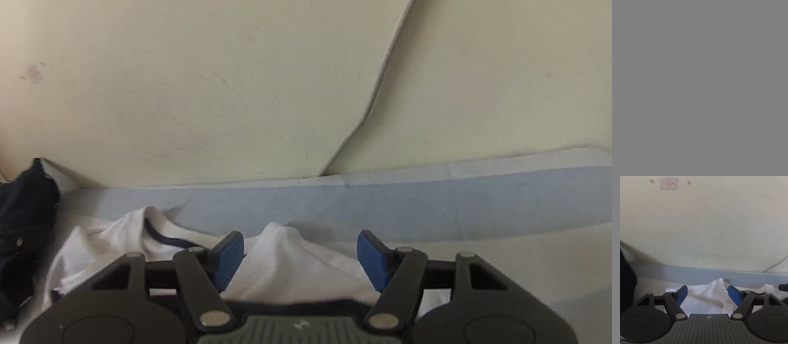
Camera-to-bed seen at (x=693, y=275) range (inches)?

9.7 inches

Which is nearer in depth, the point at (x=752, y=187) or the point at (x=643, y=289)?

the point at (x=752, y=187)

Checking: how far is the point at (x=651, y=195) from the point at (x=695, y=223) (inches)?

4.6 inches

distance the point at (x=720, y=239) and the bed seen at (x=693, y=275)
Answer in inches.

4.5 inches

